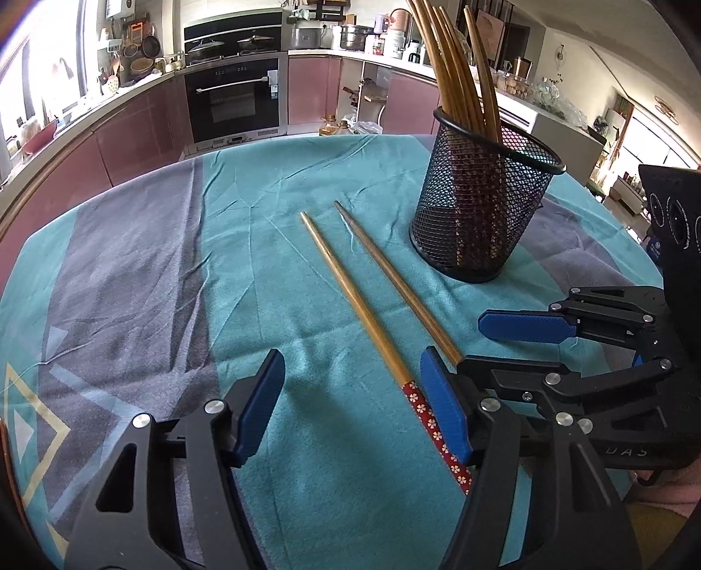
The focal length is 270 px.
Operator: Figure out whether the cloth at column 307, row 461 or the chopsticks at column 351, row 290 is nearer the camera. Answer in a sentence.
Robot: From the camera's viewpoint, the closer of the chopsticks at column 351, row 290 and the cloth at column 307, row 461 is the cloth.
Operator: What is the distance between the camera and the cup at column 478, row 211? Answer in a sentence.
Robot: The estimated depth of the cup at column 478, row 211 from the camera is 5.5 in.
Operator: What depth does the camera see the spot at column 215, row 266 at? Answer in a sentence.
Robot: In this image, the depth of the spot at column 215, row 266 is roughly 6.3 in.
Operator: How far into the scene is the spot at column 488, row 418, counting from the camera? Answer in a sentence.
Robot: The spot at column 488, row 418 sits 2.6 in from the camera.
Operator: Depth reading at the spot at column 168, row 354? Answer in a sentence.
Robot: The camera sees the spot at column 168, row 354 at a depth of 4.7 in.
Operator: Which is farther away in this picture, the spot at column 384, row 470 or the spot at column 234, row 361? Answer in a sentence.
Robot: As for the spot at column 384, row 470 and the spot at column 234, row 361, the farther away is the spot at column 234, row 361.
